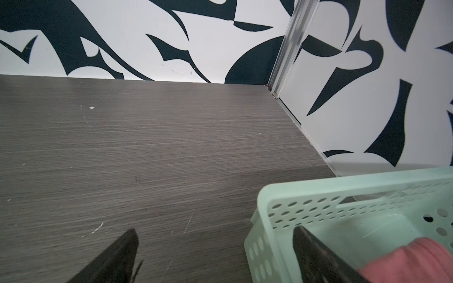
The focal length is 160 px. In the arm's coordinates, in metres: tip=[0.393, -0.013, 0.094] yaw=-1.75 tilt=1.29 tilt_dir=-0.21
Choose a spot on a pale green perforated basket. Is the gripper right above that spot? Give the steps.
Pale green perforated basket: pixel (362, 229)
Going straight down, the gripper lands at: (207, 268)
Offset right in the picture ≈ 0.186 m
Offset up in the picture ≈ 0.038 m
Picture right, in the arm's axes = (cos(yaw), sin(yaw)) = (cos(-1.75), sin(-1.75)) = (-0.178, -0.984)
Picture up, in the arm's axes = (-sin(yaw), cos(yaw)) = (0.984, -0.178)
Move = offset right · picture right + offset up · picture up = 0.186 · (-0.178, -0.984) + 0.038 · (0.984, -0.178) = (0.004, -0.190) m
Target = tip + move = (0.393, -0.013) + (0.004, -0.190) = (0.397, -0.203) m
Length of the move = √(0.004² + (-0.190)²) = 0.190 m
Lined up (within 0.02 m)? 0.190 ≥ 0.02, so no
